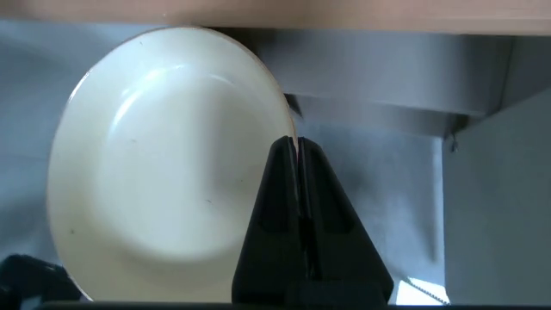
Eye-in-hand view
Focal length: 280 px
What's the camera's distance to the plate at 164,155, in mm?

180 mm

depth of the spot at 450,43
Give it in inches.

17.2 in

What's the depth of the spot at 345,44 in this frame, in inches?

19.5 in

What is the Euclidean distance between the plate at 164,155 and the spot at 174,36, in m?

0.072 m

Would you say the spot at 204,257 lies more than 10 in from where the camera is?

no

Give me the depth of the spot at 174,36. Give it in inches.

6.2 in

